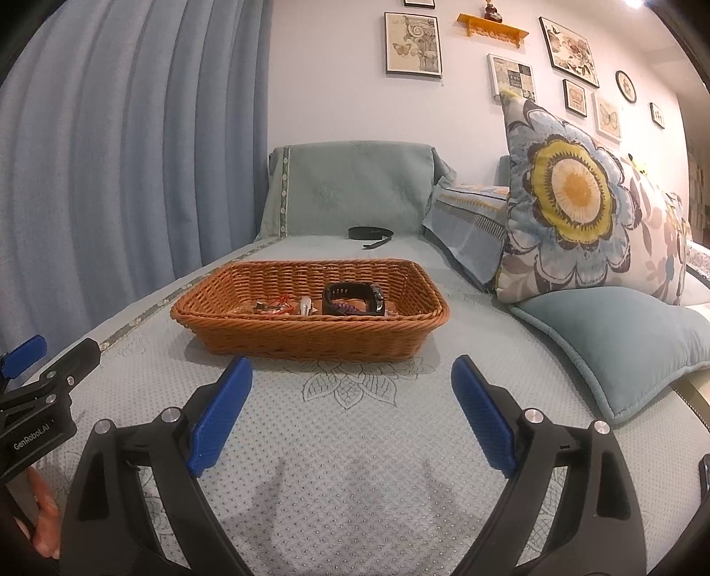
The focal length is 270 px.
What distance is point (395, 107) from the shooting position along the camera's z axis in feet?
3.892

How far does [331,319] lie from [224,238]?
2.915ft

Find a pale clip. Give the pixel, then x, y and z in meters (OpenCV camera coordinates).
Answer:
(305,306), at (-0.059, 0.023, 0.329)

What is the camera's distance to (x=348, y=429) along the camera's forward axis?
19.1cm

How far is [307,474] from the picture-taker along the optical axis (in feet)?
0.491

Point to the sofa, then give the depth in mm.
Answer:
(355, 465), 157 mm

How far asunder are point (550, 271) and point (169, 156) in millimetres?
1001

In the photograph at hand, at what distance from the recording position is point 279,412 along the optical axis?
0.205m

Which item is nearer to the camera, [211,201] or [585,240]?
[585,240]

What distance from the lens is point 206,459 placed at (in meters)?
0.061

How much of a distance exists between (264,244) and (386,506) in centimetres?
99.1

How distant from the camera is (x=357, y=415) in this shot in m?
0.205

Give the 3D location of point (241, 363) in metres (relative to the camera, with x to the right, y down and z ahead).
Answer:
(-0.047, 0.032, 0.104)

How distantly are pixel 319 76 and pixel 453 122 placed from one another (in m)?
0.763

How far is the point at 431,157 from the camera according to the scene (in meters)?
1.164

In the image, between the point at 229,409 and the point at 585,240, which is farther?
the point at 585,240

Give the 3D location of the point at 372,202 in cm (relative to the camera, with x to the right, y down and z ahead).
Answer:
(8.2, -37.8, 117.3)

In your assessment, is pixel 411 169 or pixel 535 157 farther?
pixel 411 169

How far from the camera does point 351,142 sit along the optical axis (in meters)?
1.159

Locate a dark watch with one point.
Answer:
(353, 299)
